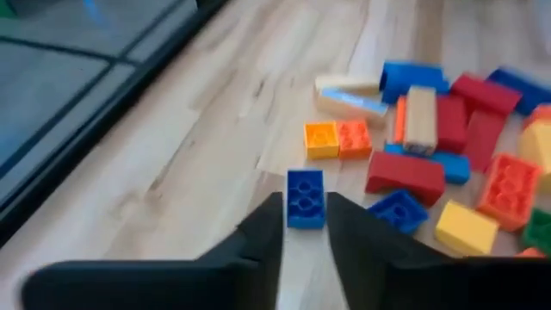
> Suppose a hand presses on the camera-view left side of the yellow cube at pixel <466, 228> and shoves it sideways; will the yellow cube at pixel <466, 228> go away from the gripper or toward the gripper?
A. toward the gripper
B. away from the gripper
B
> Would a sideways shift to the camera's left take the gripper toward or away from the small red block at pixel <399, 171>?
A. away from
B. toward
A
> If the small red block at pixel <399, 171> is going to bump into the blue block at pixel <305, 180> by moving sideways, it has to move which way in the picture, right or left?
A. left
B. right
A
> If the photo were cut along a vertical line running between the orange brick at pixel <355, 140> and the yellow cube at pixel <466, 228>, which piece would hold the orange brick at pixel <355, 140>, the right or left one?
A. left
B. right
A
> Suppose a calibration error shifted a marker from the blue brick at pixel <454, 162> to the blue block at pixel <305, 180>. In which direction is the shift, right or left?
A. right
B. left
B
> If the gripper and the blue brick at pixel <454, 162> were listed in the camera's left-to-right order, would the blue brick at pixel <454, 162> come last?
A. no
B. yes
B
